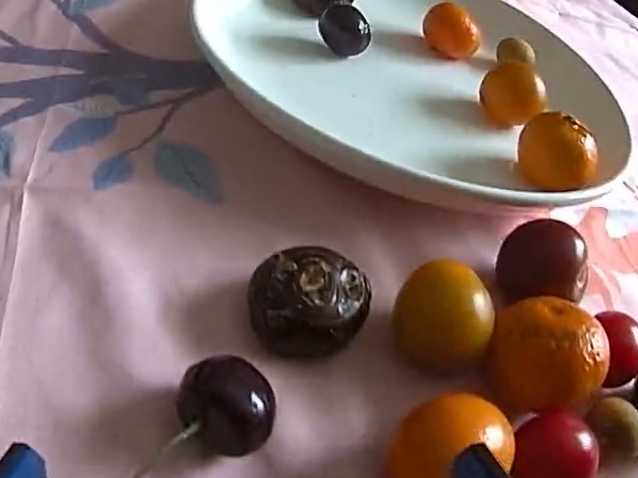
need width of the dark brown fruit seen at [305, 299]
0.041 meters.
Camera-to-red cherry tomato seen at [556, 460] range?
0.157 meters.
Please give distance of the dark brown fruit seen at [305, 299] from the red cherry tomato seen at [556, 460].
0.097 meters.
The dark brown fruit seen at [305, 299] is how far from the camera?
0.185 meters.
